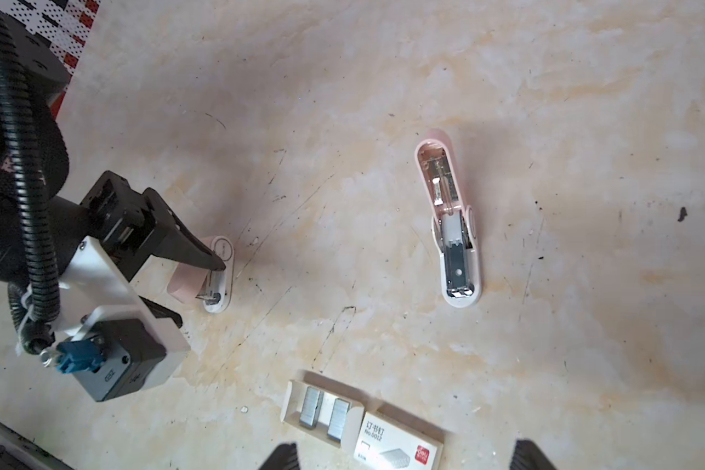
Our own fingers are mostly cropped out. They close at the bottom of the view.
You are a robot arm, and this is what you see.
The gap from the gripper tips to the staples at pixel x=339, y=423 is around 192 mm.
The gap from the gripper tips to the printed sleeve at pixel x=399, y=458 is around 160 mm.
